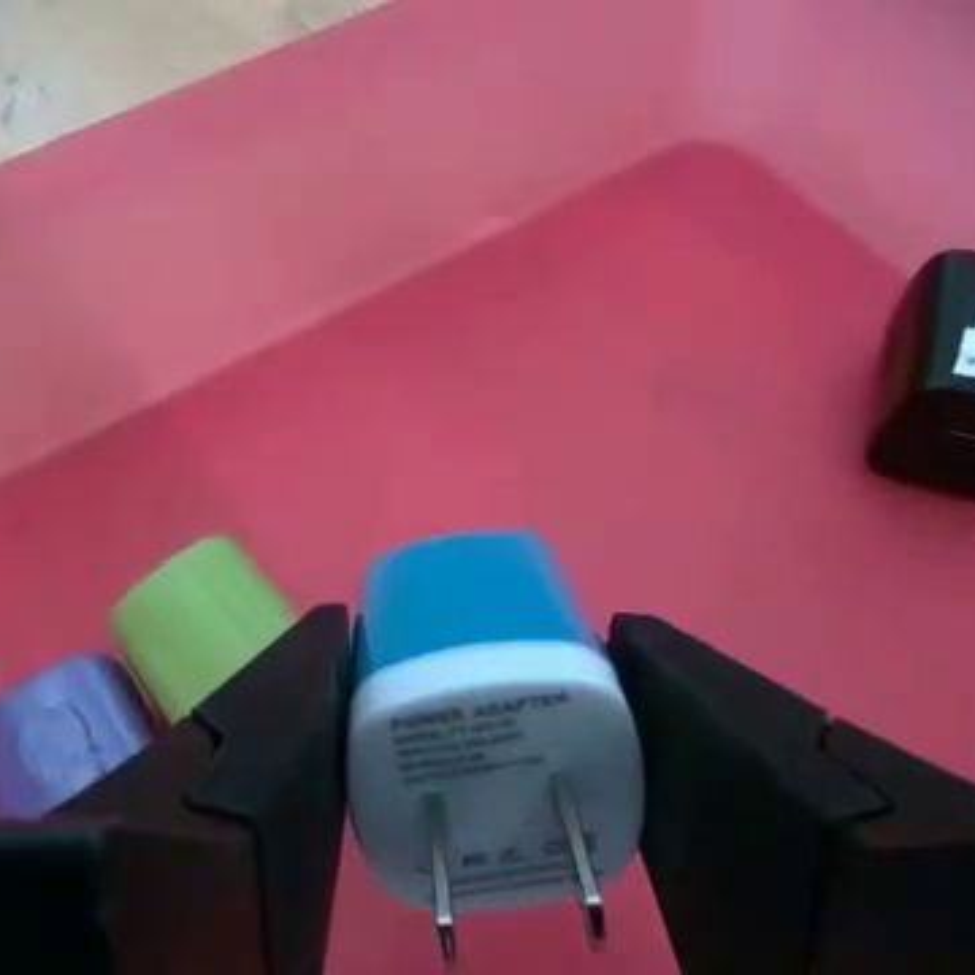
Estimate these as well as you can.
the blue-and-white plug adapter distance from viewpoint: 83 mm
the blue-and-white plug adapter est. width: 27 mm
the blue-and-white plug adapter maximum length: 40 mm
